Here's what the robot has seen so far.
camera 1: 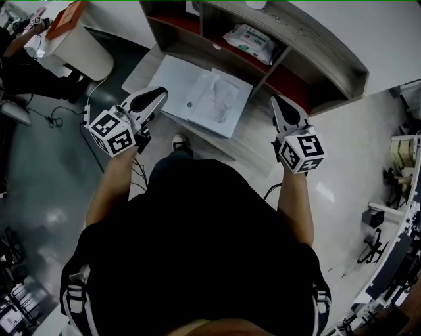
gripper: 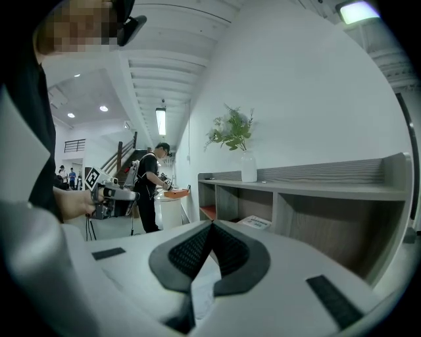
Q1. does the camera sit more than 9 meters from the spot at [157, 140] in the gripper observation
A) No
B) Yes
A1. A) No

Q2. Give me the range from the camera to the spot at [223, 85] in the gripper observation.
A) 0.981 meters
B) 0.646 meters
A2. B) 0.646 meters

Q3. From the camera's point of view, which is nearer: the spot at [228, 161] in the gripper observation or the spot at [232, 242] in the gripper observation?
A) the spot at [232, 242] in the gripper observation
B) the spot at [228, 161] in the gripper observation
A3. A) the spot at [232, 242] in the gripper observation

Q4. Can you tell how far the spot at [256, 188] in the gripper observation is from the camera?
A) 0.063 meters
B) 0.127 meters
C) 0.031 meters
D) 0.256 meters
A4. D) 0.256 meters

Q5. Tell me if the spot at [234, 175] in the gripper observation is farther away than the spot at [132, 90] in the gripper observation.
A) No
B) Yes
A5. A) No

